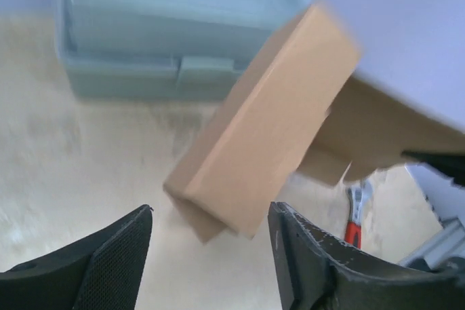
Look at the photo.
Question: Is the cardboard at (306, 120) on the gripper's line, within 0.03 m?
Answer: no

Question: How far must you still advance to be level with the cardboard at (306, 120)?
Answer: 0.090 m

